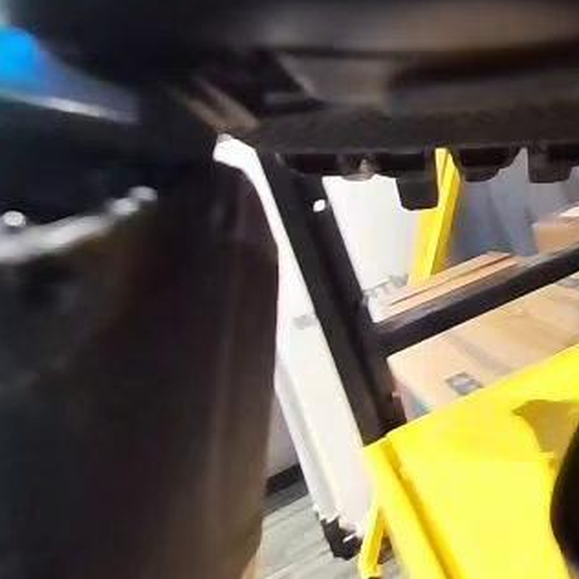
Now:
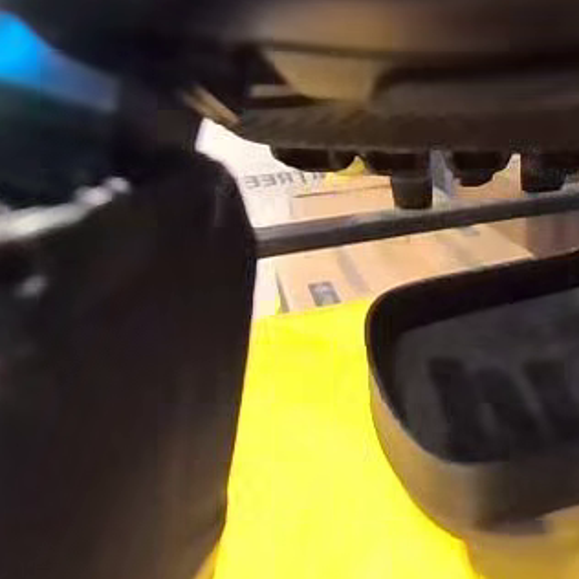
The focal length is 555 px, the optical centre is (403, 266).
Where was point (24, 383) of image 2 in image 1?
on the gripper
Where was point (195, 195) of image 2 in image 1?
on the gripper
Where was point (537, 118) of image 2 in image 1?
on the gripper
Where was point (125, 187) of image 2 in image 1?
on the gripper
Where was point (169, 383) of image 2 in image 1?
on the gripper
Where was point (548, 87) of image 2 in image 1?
on the gripper
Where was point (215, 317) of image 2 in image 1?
on the gripper
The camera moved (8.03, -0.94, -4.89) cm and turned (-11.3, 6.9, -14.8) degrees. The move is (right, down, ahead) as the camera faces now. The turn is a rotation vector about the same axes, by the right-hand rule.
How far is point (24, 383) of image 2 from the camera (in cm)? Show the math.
Match in image 1: it moves with the camera, so can't triangulate
Depth by eye ≈ 4.3 cm
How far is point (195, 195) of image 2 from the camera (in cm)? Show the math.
Match in image 1: it moves with the camera, so can't triangulate
Depth by eye ≈ 5.8 cm
